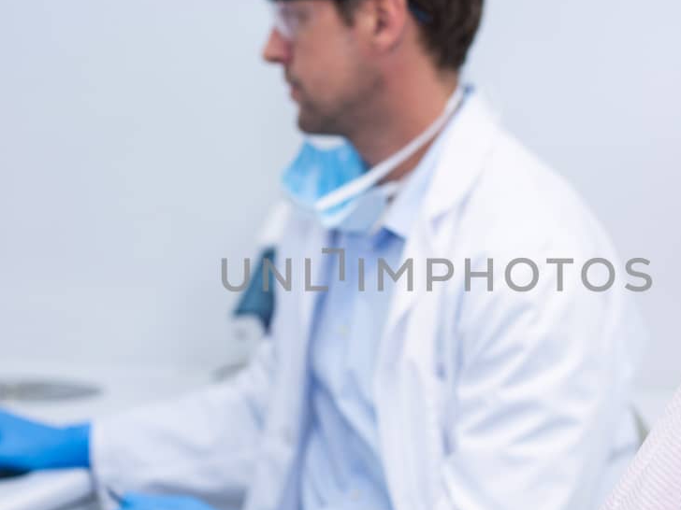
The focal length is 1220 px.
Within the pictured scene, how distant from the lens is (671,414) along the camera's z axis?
2.90ft

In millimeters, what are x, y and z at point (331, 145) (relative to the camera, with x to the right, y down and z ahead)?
(-12, -156, 1745)

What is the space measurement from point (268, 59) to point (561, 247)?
51 centimetres

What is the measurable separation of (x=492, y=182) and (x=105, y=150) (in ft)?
3.30

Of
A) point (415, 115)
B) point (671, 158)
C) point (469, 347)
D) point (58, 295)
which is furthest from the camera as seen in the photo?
point (58, 295)

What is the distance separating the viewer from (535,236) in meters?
1.41

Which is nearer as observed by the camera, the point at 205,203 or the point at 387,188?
the point at 387,188

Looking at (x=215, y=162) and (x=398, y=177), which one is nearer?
(x=398, y=177)

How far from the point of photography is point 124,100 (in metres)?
2.24

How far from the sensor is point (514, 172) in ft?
4.90

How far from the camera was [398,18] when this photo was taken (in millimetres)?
1610

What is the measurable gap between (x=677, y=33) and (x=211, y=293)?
0.94 m

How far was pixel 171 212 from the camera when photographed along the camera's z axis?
88.5 inches

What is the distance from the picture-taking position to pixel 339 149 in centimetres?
172

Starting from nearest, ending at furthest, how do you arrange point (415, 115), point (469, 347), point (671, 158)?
point (469, 347) < point (415, 115) < point (671, 158)

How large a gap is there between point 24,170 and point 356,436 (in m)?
1.04

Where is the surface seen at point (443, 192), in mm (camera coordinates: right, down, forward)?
(125, -75, 1470)

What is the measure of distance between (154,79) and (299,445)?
0.87 metres

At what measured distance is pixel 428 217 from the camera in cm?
146

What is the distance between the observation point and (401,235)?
1.57 metres

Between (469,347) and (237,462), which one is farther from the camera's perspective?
(237,462)

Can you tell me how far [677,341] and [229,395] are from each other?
74cm

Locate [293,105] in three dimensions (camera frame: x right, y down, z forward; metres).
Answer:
(-0.08, -0.26, 2.16)
